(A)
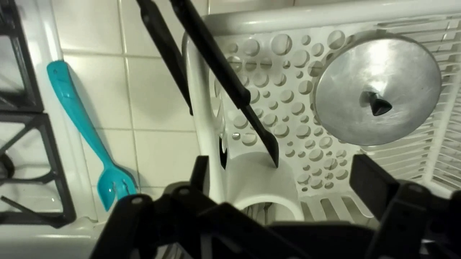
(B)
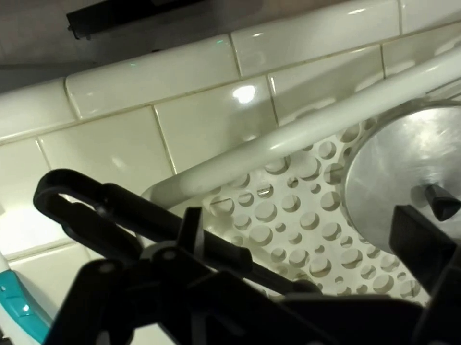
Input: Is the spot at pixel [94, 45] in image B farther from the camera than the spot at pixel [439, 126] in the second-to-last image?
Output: Yes.
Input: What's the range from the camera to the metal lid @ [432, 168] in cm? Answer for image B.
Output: About 31.3 cm.
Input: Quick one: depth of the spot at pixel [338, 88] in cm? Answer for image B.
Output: About 34.5 cm.
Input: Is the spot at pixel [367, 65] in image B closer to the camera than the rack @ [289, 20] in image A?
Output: No.
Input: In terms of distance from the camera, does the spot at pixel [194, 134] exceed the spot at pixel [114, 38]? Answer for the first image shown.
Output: Yes.
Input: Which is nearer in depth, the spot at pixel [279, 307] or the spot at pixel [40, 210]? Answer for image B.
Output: The spot at pixel [279, 307].
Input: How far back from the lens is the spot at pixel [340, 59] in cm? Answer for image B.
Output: About 33.7 cm.
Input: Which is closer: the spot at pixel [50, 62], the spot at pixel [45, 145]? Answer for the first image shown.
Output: The spot at pixel [50, 62].
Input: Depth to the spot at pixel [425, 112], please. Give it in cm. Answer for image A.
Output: About 35.6 cm.
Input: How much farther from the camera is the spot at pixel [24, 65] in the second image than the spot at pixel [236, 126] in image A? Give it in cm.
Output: 78.2 cm.
